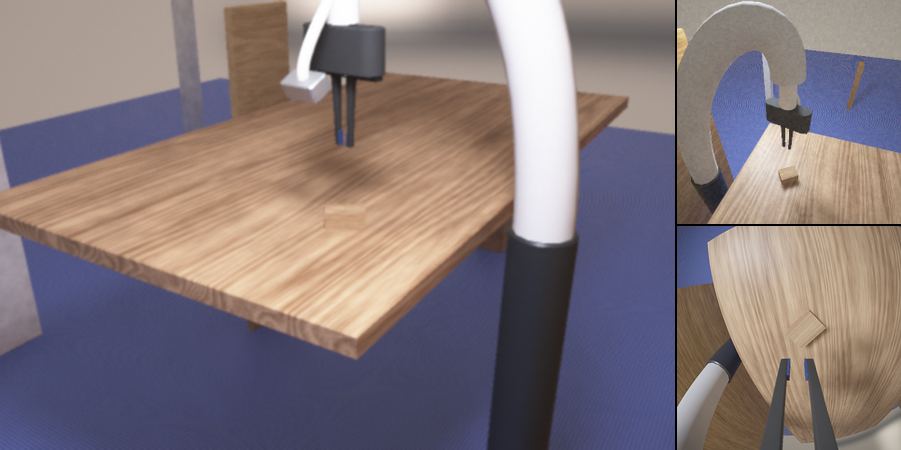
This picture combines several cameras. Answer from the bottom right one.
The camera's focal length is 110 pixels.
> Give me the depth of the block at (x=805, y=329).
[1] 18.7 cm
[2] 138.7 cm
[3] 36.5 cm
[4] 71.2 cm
[1] 18.7 cm
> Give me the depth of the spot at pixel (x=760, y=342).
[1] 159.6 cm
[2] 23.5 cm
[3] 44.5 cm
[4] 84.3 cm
[2] 23.5 cm
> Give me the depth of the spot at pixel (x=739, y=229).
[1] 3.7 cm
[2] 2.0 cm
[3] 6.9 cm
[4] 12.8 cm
[4] 12.8 cm
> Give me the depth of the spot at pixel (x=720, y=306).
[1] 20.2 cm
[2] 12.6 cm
[1] 20.2 cm
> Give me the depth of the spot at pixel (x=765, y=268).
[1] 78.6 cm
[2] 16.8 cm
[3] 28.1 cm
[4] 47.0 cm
[2] 16.8 cm
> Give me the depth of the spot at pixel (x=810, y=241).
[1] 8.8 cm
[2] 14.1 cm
[2] 14.1 cm
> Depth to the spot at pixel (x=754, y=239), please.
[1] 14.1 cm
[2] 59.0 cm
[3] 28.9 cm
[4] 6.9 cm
[1] 14.1 cm
